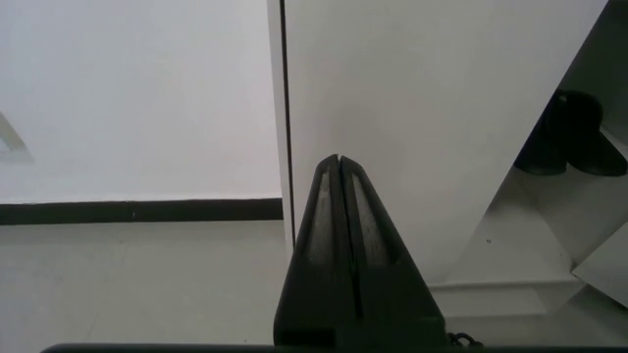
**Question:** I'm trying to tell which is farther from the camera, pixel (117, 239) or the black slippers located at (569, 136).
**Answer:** pixel (117, 239)

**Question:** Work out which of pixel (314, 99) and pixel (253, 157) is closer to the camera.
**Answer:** pixel (314, 99)

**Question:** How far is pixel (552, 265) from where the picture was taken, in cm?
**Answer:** 51.1 centimetres

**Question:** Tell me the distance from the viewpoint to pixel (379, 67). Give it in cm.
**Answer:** 23.5 centimetres

